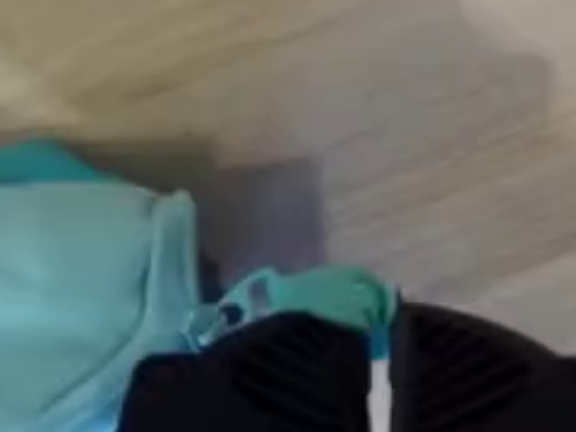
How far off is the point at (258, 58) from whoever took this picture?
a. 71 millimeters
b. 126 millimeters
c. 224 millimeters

c

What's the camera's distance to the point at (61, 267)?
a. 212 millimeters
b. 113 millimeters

a

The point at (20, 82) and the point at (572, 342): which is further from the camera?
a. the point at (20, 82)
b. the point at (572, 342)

b

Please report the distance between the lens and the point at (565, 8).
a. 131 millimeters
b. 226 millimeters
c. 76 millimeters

b

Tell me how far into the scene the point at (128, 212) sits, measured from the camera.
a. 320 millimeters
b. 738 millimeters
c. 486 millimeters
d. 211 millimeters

d

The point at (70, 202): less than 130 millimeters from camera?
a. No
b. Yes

a

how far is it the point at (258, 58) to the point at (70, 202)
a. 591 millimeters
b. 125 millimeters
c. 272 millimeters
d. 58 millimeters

d

